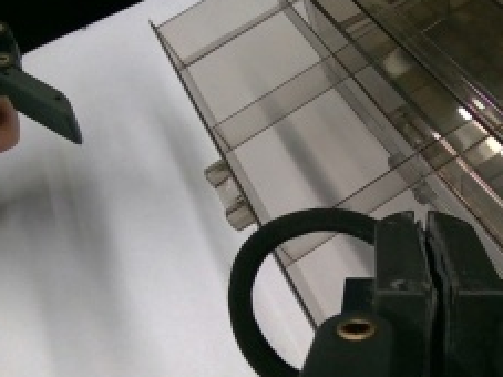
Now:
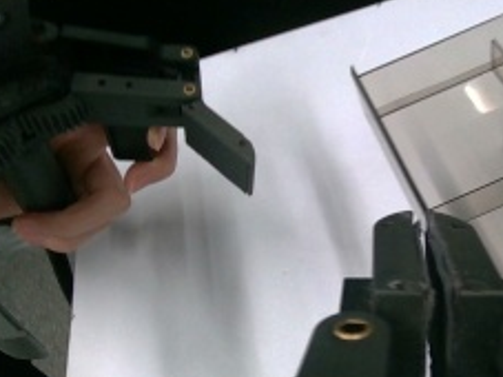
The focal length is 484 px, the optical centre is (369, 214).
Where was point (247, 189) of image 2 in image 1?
[75, 139]
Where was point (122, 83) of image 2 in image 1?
out of view
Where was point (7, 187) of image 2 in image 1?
out of view
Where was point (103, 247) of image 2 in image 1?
out of view
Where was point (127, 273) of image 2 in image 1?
[2, 245]
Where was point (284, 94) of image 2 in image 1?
[133, 63]
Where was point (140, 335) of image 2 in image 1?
[21, 294]
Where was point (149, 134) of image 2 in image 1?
out of view
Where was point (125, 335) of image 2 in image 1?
[6, 297]
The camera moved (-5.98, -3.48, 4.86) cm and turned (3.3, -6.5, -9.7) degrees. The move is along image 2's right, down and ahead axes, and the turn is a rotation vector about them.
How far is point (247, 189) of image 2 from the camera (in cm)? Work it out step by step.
Match in image 1: (75, 139)
Lens distortion: small
Corrected for the turn = (75, 139) rotated by (-3.3, 6.5, 9.7) degrees = (161, 130)
Shift in x = 161 - 247 = -86 px
Pixels from centre = 161 - 369 = -208 px
Depth = (focal length × move right - pixels from centre × move ahead) / shift = (484 × (-5.98) - (-208) × 4.86) / (-86) = (-2894.32 - (-1010.88)) / (-86) = -1883.44 / (-86) = 21.9 cm
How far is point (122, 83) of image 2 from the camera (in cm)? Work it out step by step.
Match in image 1: out of view, so can't triangulate
Depth ≈ 20.2 cm
